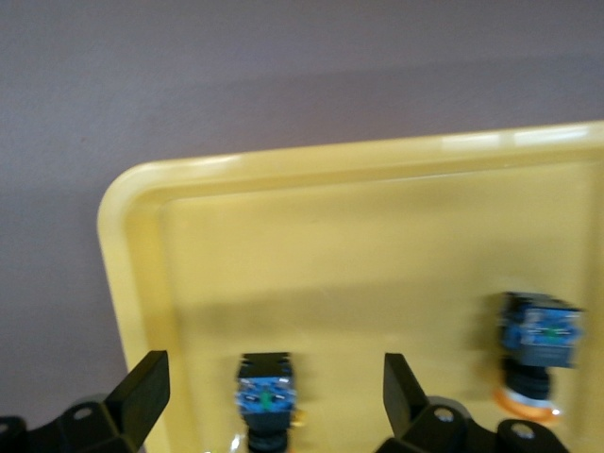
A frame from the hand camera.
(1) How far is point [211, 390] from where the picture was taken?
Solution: 256 millimetres from the camera.
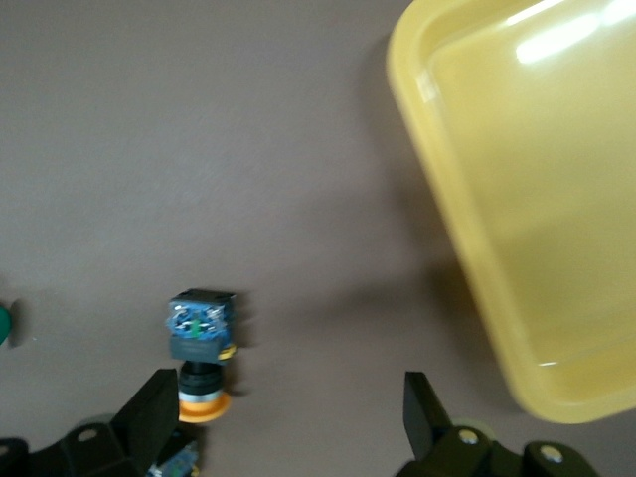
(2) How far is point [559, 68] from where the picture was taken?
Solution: 226 millimetres from the camera.
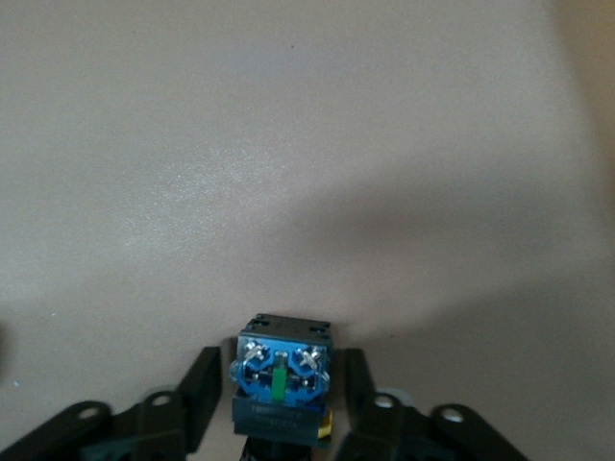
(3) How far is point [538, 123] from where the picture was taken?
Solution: 146 millimetres from the camera.
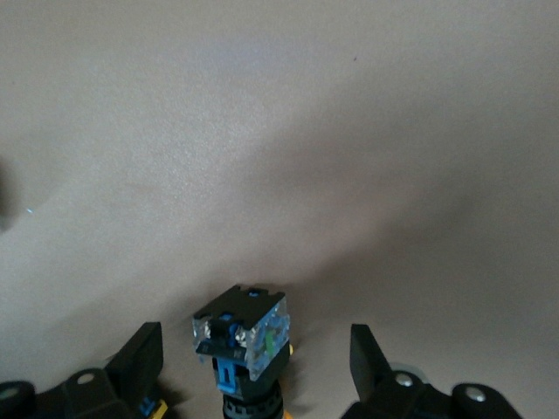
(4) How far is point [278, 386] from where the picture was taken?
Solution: 161 millimetres from the camera.
